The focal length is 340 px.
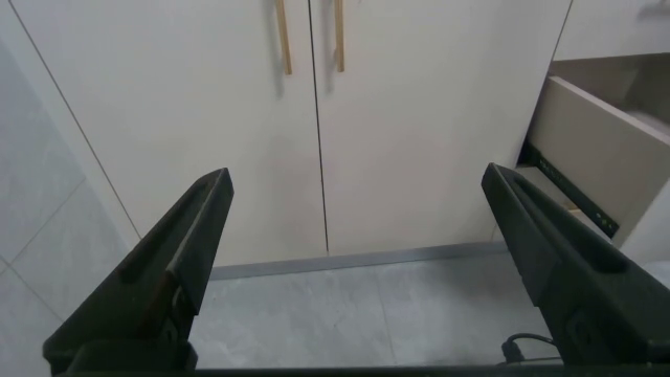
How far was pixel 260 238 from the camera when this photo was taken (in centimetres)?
78.8

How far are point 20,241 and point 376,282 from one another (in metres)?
0.735

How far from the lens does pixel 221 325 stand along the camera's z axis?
84.6cm

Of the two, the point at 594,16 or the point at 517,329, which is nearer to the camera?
the point at 594,16

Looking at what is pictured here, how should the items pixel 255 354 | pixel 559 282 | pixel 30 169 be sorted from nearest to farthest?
pixel 559 282 → pixel 30 169 → pixel 255 354

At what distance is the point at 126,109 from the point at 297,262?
541 mm

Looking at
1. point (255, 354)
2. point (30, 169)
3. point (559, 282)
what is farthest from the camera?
point (255, 354)

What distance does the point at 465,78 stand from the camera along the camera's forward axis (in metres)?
0.594

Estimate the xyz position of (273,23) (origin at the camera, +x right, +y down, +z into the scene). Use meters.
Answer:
(-0.089, -0.251, 0.505)

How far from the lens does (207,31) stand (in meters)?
0.501

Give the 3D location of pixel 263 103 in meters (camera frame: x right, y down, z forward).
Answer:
(-0.120, -0.152, 0.582)

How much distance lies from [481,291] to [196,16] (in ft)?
2.890

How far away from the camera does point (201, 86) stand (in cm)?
54.9

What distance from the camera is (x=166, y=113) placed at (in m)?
0.569

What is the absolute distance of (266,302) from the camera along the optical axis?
88.6 cm

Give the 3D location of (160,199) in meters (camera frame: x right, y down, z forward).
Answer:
(-0.345, 0.015, 0.677)

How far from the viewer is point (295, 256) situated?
845 mm

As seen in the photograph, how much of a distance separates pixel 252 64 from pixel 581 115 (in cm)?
54.6

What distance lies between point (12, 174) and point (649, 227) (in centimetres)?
91.1

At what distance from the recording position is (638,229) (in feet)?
1.587

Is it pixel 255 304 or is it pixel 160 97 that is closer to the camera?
pixel 160 97

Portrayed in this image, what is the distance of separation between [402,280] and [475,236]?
0.735ft

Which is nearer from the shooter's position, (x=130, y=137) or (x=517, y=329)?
(x=130, y=137)
